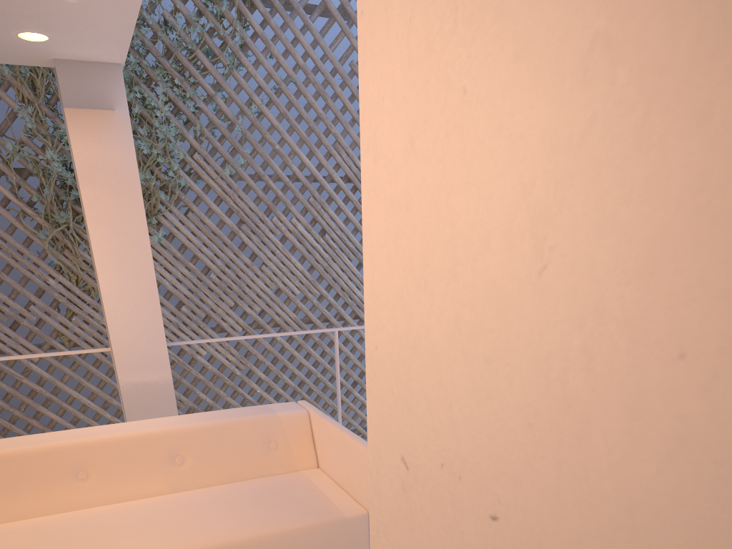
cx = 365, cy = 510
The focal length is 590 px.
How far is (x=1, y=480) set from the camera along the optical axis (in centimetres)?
132

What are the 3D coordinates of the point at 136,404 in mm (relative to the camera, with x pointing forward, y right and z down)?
(1743, -679, -316)

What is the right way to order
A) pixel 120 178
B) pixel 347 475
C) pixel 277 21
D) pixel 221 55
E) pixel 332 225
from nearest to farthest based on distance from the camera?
pixel 347 475 → pixel 120 178 → pixel 221 55 → pixel 332 225 → pixel 277 21

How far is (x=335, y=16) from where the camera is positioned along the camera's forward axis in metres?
3.07

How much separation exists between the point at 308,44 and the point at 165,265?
136cm

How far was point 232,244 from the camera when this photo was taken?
321 cm

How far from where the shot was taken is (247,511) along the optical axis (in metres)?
1.32

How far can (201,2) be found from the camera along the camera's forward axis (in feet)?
9.05

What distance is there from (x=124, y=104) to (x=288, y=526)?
3.77ft

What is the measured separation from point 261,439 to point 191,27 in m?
2.46

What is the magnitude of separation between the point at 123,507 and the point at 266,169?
3.89 m

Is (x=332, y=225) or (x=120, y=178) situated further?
(x=332, y=225)

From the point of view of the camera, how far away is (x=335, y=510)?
1.33 m

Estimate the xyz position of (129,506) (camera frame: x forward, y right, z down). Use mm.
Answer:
(1369, -550, -11)

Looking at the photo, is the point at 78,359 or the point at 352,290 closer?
the point at 78,359

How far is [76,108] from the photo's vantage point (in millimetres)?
1431

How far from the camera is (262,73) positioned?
4.10 metres

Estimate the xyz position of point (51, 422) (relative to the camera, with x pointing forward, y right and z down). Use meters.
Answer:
(3.11, -1.67, -0.47)

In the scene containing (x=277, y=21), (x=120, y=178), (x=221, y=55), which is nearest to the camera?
(x=120, y=178)

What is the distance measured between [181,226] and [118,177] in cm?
168

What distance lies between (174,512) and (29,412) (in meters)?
3.66

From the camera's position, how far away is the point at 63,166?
276 cm

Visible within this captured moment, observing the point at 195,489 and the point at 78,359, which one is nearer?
the point at 195,489
